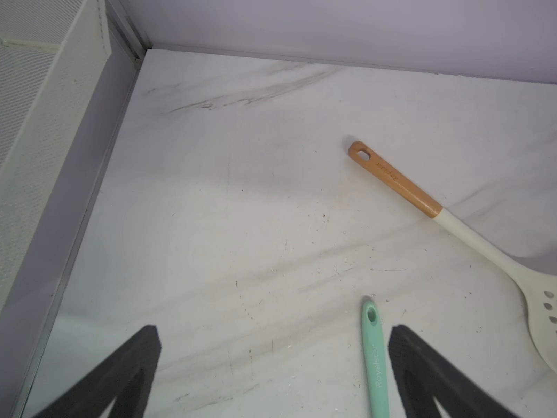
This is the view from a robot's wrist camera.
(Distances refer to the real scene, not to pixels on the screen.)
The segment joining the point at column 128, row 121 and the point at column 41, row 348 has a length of 0.280 m.
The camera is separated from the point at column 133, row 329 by 0.265 m.
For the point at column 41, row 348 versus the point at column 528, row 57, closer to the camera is the point at column 41, row 348.
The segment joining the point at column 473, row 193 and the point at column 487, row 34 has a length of 0.197 m.
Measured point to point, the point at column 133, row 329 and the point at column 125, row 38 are 0.394 m apart.
